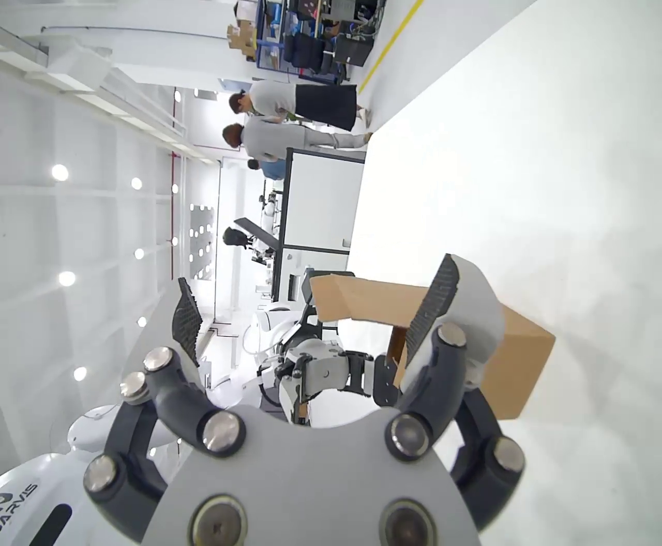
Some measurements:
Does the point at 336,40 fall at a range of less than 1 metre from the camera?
nope
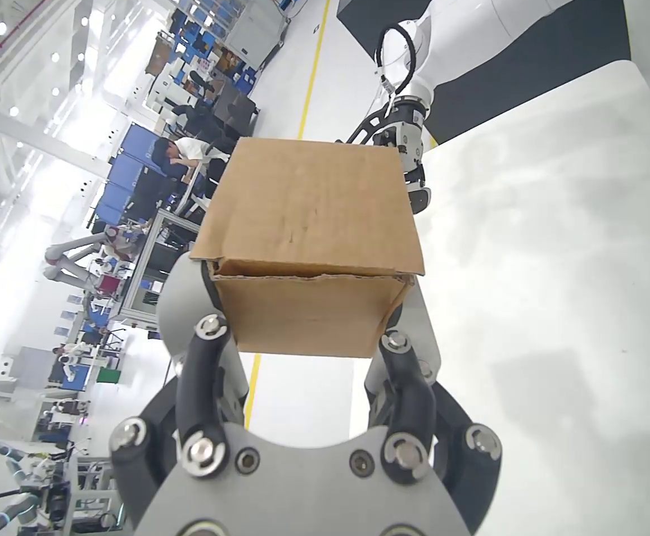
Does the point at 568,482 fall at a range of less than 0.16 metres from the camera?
nope
